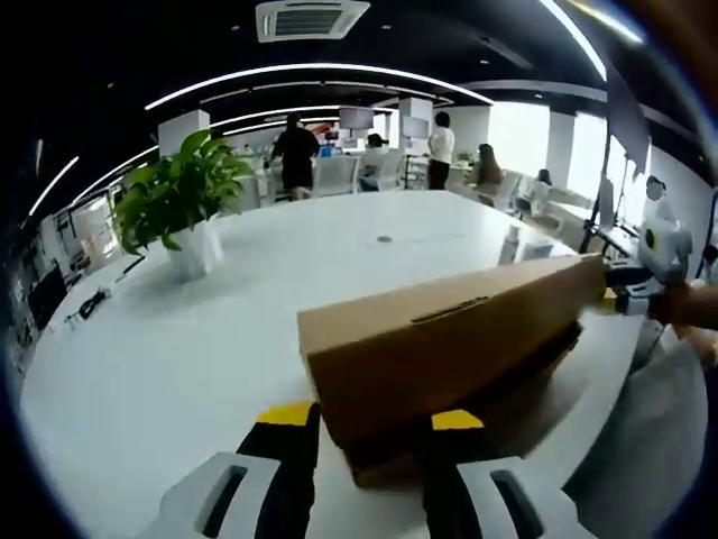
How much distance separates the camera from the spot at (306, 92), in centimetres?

400

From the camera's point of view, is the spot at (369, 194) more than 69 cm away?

Yes.

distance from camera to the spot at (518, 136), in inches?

130

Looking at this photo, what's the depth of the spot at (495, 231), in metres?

0.68

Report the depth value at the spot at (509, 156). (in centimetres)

371

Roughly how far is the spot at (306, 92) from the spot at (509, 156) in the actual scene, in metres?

4.82

